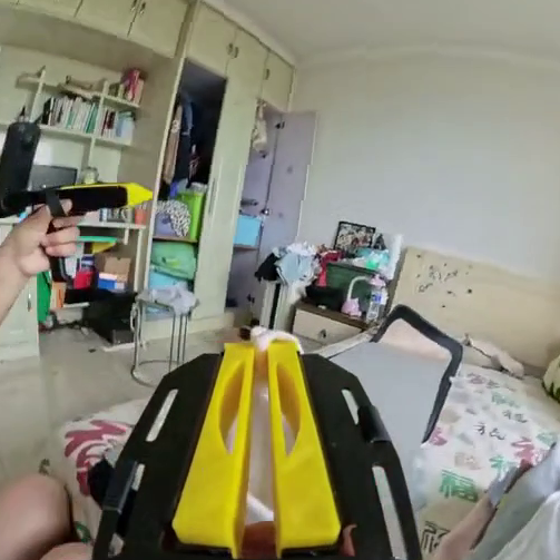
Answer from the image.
In camera coordinates, the point at (207, 524) has a depth of 0.05 m.
In camera coordinates, the point at (485, 334) has a depth of 1.88 m.
In camera coordinates, the point at (312, 160) has a depth of 2.89 m.
